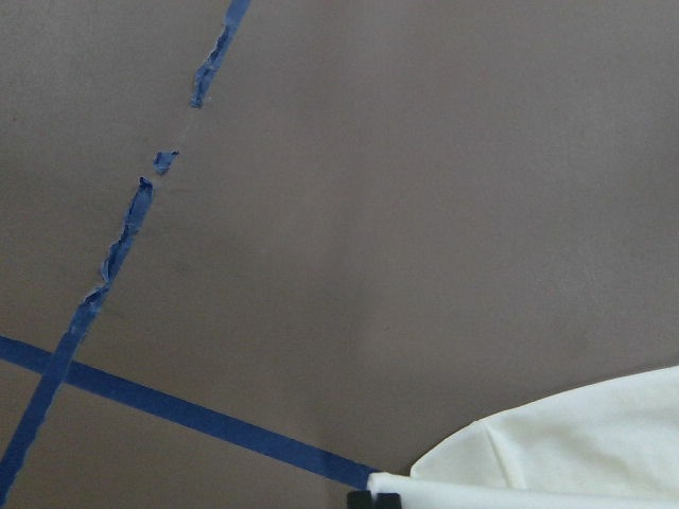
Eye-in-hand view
- the spot at (378, 457) vs the spot at (644, 194) farther: spot at (644, 194)
